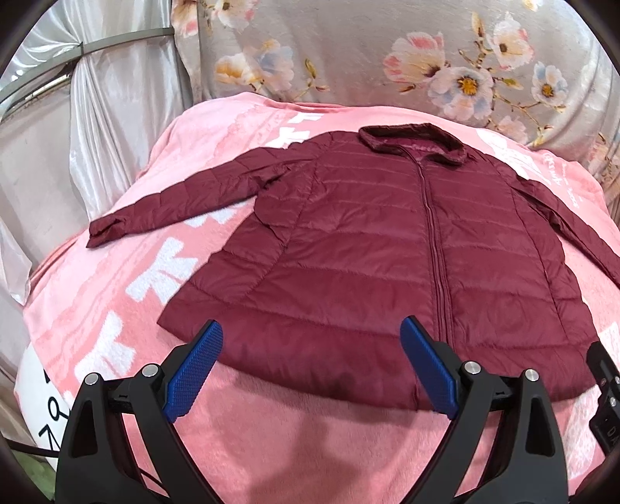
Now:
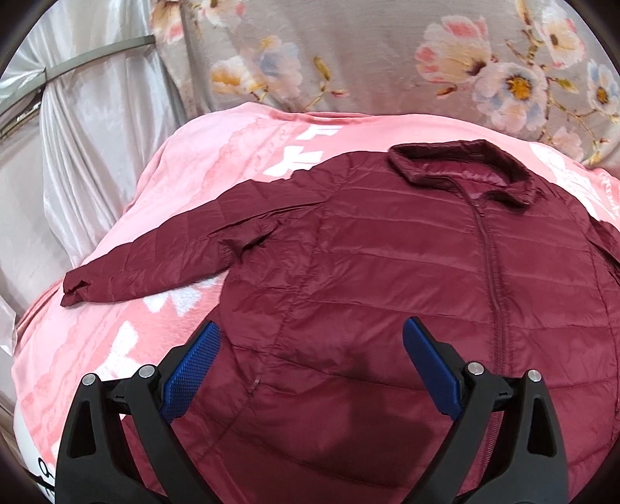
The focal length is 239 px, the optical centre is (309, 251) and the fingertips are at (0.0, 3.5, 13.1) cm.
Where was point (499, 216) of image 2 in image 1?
[435, 170]
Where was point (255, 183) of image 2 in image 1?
[265, 148]
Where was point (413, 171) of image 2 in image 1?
[375, 143]
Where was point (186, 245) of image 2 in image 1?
[219, 184]
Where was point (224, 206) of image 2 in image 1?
[243, 162]
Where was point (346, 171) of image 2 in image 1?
[329, 142]
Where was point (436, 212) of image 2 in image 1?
[391, 166]
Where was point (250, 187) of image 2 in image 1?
[261, 150]
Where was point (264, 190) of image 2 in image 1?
[272, 152]
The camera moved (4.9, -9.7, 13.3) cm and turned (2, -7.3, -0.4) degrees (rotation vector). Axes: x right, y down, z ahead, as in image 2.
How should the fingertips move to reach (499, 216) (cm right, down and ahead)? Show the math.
Same point in image 1: (435, 170)
Lens distortion: too large to triangulate
Depth ≈ 22.7 cm
Right of the camera ≈ 23.7 cm
Down from the camera ≈ -4.4 cm
From the fingertips = (right, down, depth) - fingertips = (23.7, -4.4, 22.7) - (0.0, 3.5, 13.1) = (23.7, -7.9, 9.6) cm
Would closing now pinch that exact spot? no
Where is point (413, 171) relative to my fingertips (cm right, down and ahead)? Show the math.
Same point in image 1: (375, 143)
Lens distortion: too large to triangulate
Depth ≈ 29.6 cm
Right of the camera ≈ 14.3 cm
Down from the camera ≈ -11.1 cm
From the fingertips = (right, down, depth) - fingertips = (14.3, -11.1, 29.6) - (0.0, 3.5, 13.1) = (14.3, -14.6, 16.5) cm
Would closing now pinch that exact spot? no
